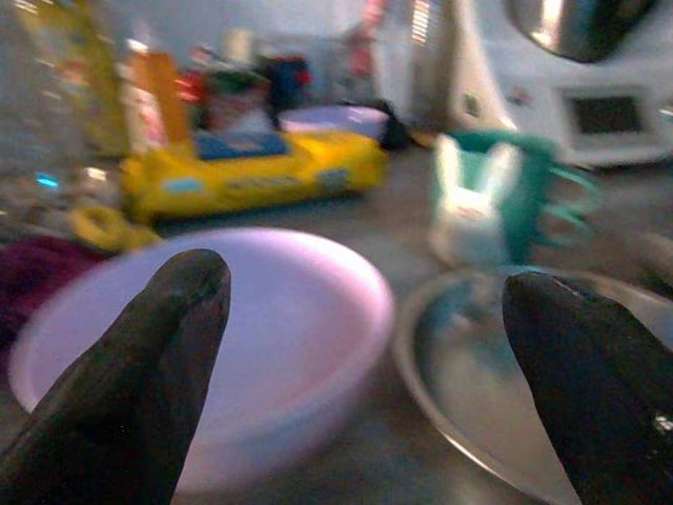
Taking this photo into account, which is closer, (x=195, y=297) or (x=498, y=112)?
(x=195, y=297)

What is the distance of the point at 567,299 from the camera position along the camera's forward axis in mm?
79

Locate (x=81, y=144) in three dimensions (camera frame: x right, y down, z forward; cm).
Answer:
(-35.7, -14.9, 58.8)

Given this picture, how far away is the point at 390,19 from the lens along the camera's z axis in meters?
0.652

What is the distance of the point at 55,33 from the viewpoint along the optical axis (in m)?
0.525

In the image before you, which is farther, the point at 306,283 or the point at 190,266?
the point at 306,283

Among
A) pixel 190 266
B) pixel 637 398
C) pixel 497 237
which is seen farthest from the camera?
pixel 497 237

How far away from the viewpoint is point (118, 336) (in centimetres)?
6.6

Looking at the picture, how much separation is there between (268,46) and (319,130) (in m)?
0.250

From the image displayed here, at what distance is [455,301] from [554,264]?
0.121 meters

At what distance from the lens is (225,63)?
0.550 m

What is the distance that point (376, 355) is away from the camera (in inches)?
5.91

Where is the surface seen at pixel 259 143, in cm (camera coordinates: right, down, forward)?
(-8.0, -10.8, 42.4)

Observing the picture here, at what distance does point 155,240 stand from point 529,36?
51.8 cm

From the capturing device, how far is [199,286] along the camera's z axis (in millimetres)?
80

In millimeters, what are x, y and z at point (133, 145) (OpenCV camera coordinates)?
(-284, -147, 585)

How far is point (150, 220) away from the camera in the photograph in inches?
14.73

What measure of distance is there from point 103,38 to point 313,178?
0.389m

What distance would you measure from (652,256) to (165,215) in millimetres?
379

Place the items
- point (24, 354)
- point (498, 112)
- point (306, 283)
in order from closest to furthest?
point (24, 354), point (306, 283), point (498, 112)

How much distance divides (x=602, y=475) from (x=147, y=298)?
7.9cm

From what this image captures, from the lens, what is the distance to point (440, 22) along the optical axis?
626 millimetres

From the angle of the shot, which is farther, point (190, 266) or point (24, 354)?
point (24, 354)
